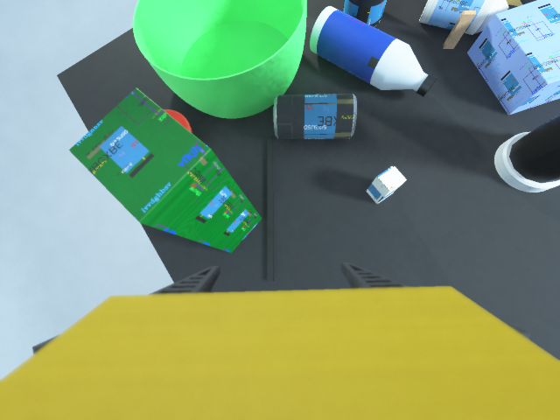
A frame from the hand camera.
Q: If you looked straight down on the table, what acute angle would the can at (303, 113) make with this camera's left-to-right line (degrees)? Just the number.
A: 3
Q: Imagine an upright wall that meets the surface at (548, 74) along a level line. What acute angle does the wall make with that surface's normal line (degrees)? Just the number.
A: 1
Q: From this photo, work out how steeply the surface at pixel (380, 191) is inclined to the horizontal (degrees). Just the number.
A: 90
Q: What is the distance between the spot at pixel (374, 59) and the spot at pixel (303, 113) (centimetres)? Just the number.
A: 14.3
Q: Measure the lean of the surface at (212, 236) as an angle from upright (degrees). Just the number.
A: 0
